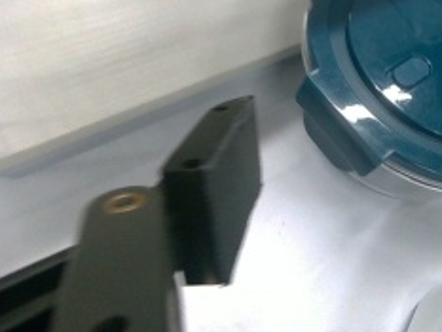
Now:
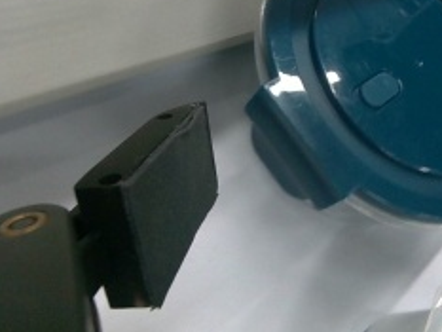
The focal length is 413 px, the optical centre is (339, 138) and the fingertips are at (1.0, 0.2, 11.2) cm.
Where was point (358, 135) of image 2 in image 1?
[392, 111]
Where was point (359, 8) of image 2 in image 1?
[391, 6]
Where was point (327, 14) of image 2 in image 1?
[360, 14]
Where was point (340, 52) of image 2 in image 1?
[373, 44]
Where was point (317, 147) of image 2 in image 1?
[355, 121]
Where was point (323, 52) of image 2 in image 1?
[358, 45]
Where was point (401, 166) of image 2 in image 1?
[434, 135]
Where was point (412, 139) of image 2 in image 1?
out of view
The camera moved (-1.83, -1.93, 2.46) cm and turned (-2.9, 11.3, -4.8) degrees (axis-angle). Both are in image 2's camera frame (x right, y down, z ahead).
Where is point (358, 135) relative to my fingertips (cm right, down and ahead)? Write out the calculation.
Match in image 1: (392, 111)
Lens distortion: small
Without the rotation = (392, 111) rotated by (2.9, -11.3, 4.8) degrees = (313, 91)
Disparity in x = 313 - 358 = -45 px
Pixels from centre = 313 - 339 = -26 px
Depth = (focal length · move right - pixels from centre · move ahead) / disparity = (413 · (-1.83) - (-26) · 2.46) / (-45) = (-755.79 - (-63.96)) / (-45) = -691.83 / (-45) = 15.4 cm
Right of the camera = (x - centre x) · depth / focal length = (358 - 339) · 15.4 / 413 = 0.7 cm
Down from the camera = (y - centre y) · depth / focal length = (135 - 138) · 15.4 / 413 = -0.1 cm
From the fingertips = (right, down, depth) - fingertips = (0.7, -0.1, 15.4) - (1.0, 0.2, 11.2) = (-0.3, -0.3, 4.2) cm
Would the fingertips close on that exact spot? no
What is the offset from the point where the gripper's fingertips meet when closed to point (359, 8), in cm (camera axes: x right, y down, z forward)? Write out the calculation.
Match in image 1: (391, 6)
Lens distortion: small
Without the rotation = (391, 6) rotated by (2.9, -11.3, 4.8) degrees = (321, -15)
Disparity in x = 321 - 359 = -38 px
Pixels from centre = 321 - 339 = -18 px
Depth = (focal length · move right - pixels from centre · move ahead) / disparity = (413 · (-1.83) - (-18) · 2.46) / (-38) = (-755.79 - (-44.28)) / (-38) = -711.51 / (-38) = 18.7 cm
Right of the camera = (x - centre x) · depth / focal length = (359 - 339) · 18.7 / 413 = 0.9 cm
Down from the camera = (y - centre y) · depth / focal length = (8 - 138) · 18.7 / 413 = -5.9 cm
From the fingertips = (right, down, depth) - fingertips = (0.9, -5.9, 18.7) - (1.0, 0.2, 11.2) = (-0.1, -6.1, 7.5) cm
Would the fingertips close on that exact spot? no
